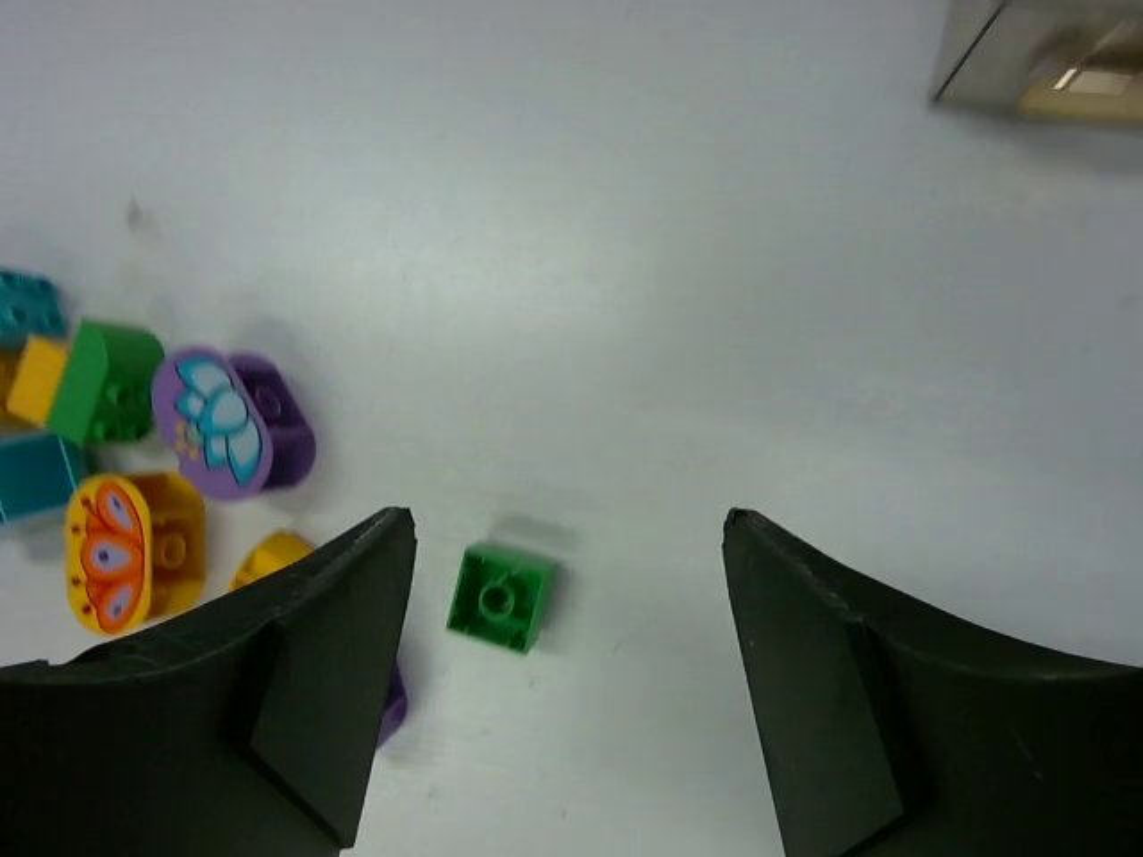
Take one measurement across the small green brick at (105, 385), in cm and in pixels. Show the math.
Real size ≈ 4.7 cm
Edge pixels: (96, 442), (116, 326)
Size in pixels = √((116 - 96)² + (442 - 326)²) = 118 px
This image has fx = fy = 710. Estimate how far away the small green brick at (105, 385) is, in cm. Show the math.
Distance from the camera = focal length · real size / size in pixels = 710 · 4.7 / 118 = 28.3 cm
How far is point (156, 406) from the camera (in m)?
0.269
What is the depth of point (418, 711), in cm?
28.1
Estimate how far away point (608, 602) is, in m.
0.267
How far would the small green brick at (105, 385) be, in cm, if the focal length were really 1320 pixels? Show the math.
Distance from the camera = focal length · real size / size in pixels = 1320 · 4.7 / 118 = 52.6 cm
